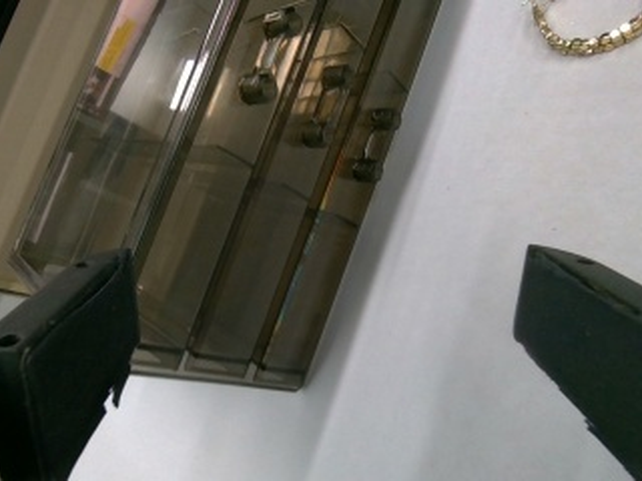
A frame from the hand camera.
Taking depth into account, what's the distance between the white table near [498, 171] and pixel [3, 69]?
Roughly 48.6in in a straight line.
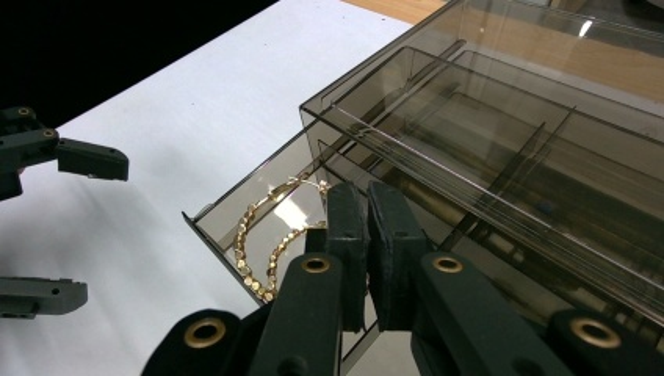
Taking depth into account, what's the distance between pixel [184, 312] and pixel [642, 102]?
Roughly 11.1in in a straight line.
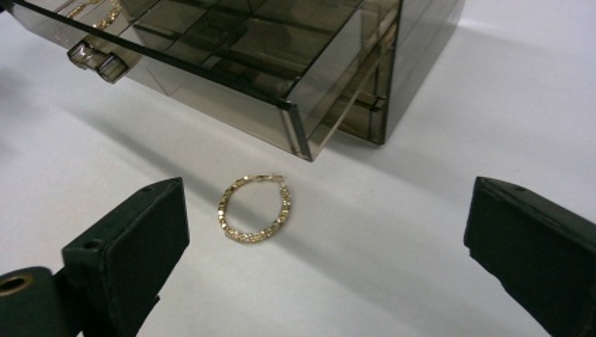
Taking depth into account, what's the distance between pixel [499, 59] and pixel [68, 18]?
Roughly 10.2in in a straight line.
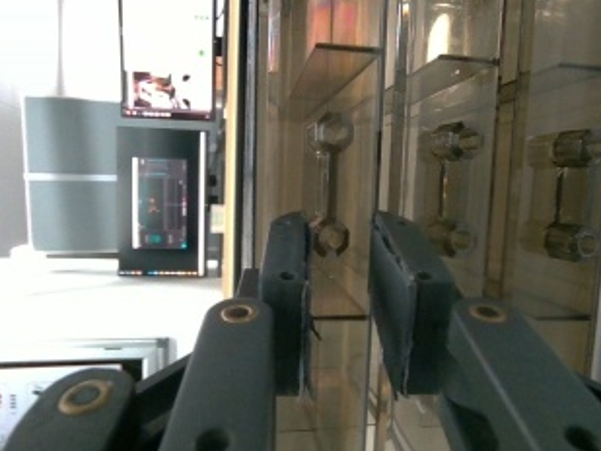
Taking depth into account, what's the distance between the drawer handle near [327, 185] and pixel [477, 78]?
Roughly 1.6in in a straight line.
